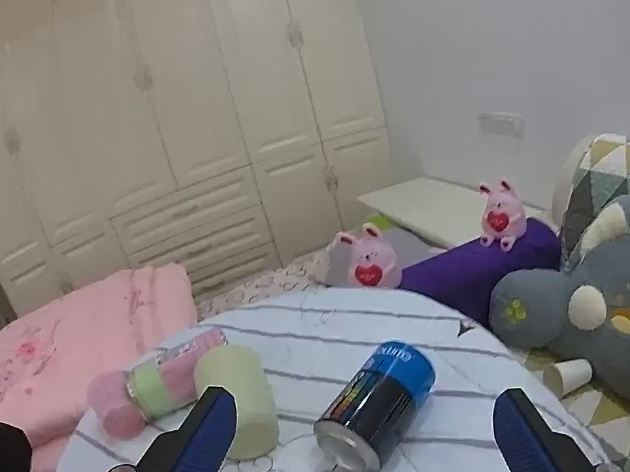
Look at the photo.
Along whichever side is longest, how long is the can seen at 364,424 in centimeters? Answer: 12.0 cm
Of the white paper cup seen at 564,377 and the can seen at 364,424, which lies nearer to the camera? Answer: the can
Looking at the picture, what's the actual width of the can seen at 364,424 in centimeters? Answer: 6.1 cm
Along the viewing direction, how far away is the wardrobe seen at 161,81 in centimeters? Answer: 160.6 cm
